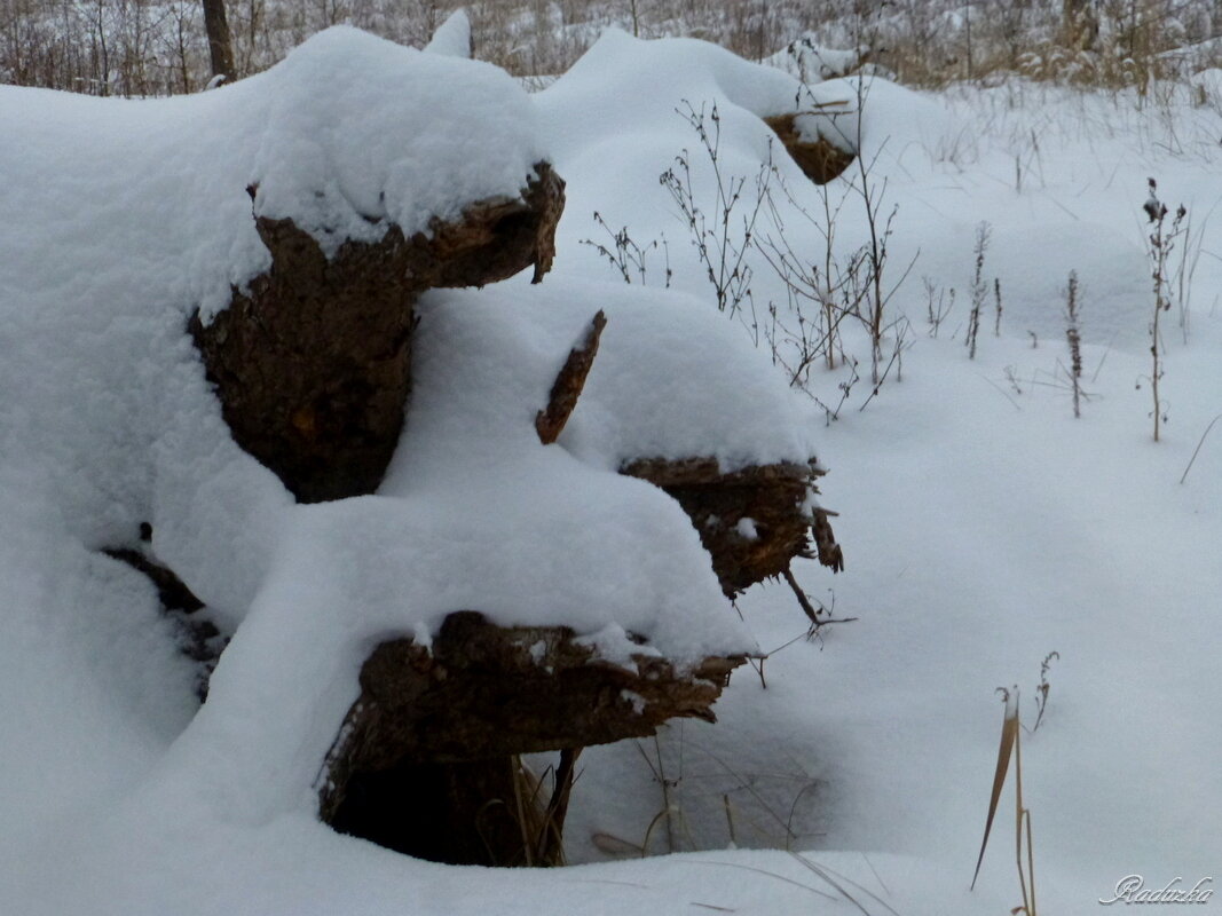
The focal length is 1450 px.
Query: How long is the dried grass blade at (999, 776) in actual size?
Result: Probably 0.22 metres.
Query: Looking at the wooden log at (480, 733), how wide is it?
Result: My estimate is 0.34 metres.
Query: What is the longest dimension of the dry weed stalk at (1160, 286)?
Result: Probably 0.59 metres.
